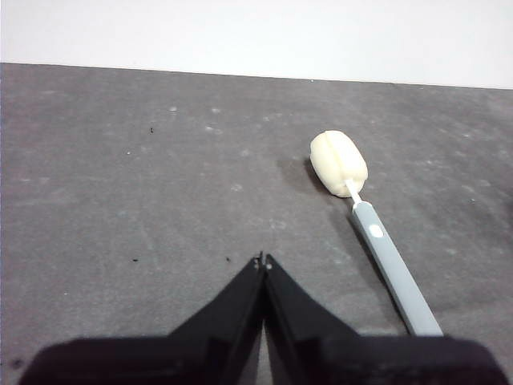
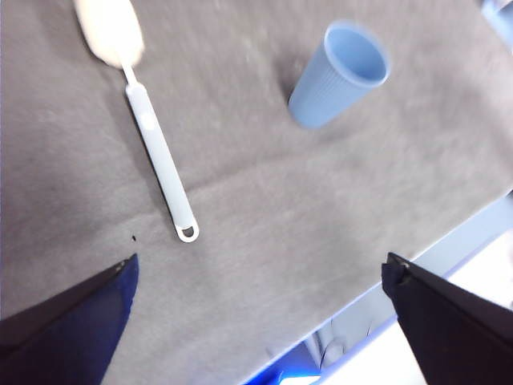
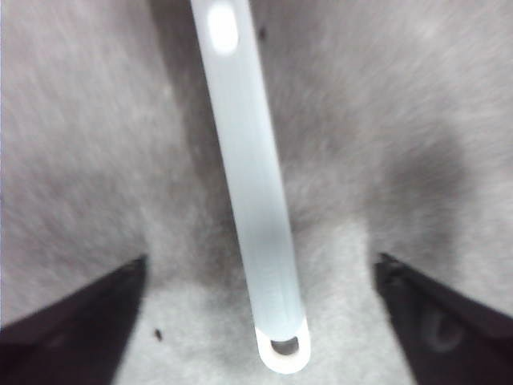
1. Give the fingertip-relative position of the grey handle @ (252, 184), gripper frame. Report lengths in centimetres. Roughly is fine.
left by 0; up by 3; forward by 1
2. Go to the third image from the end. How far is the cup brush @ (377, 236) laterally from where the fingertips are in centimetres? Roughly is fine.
right by 10
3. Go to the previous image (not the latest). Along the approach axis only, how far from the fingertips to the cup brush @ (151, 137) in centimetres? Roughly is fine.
23
